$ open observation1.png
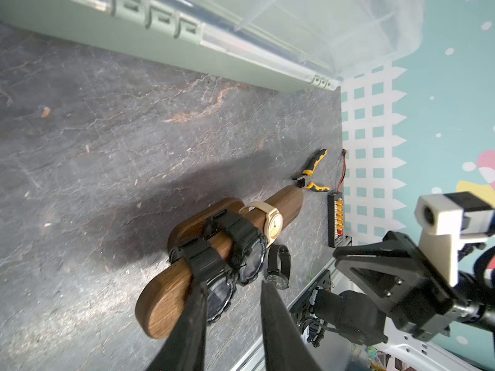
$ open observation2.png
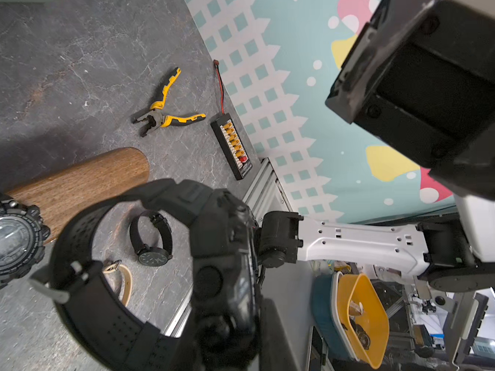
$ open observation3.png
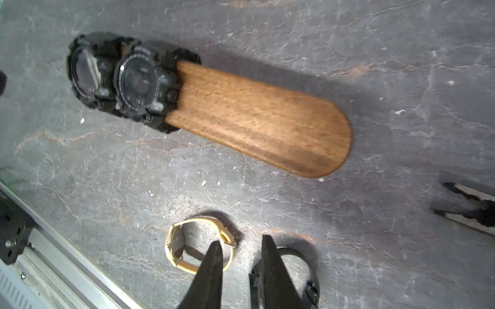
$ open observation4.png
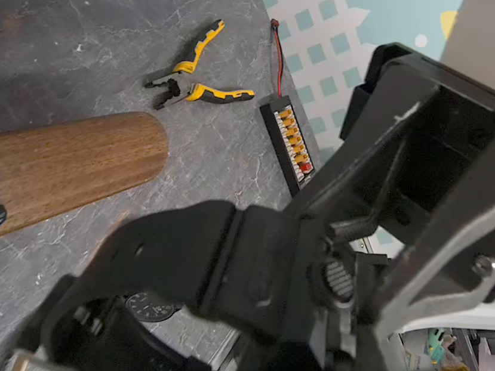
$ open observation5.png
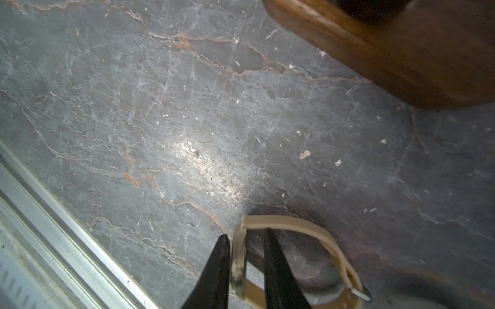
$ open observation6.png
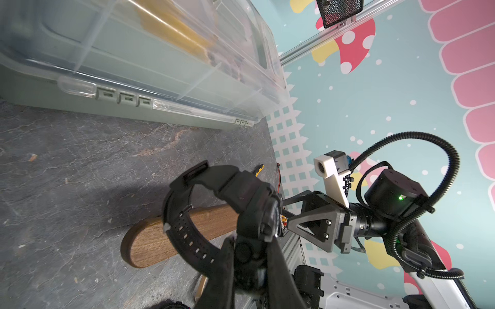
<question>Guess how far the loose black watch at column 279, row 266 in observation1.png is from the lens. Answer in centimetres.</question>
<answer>40.1</answer>
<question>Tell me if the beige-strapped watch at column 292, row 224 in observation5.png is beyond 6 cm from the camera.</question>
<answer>yes</answer>
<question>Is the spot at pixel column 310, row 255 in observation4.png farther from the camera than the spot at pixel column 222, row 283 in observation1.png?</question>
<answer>no</answer>
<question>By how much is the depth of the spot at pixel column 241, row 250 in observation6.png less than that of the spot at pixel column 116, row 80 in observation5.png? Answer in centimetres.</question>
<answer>5.2</answer>
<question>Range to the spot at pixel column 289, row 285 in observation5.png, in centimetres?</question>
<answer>6.5</answer>
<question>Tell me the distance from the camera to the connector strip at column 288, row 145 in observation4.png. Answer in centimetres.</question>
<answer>58.9</answer>
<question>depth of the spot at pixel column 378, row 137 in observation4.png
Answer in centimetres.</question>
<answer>12.7</answer>
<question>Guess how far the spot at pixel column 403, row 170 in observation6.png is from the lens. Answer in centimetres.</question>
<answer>61.1</answer>
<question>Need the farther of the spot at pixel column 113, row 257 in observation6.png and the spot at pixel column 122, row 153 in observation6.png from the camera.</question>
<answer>spot at pixel column 122, row 153 in observation6.png</answer>
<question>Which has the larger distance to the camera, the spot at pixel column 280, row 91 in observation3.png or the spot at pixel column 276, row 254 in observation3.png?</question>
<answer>spot at pixel column 280, row 91 in observation3.png</answer>
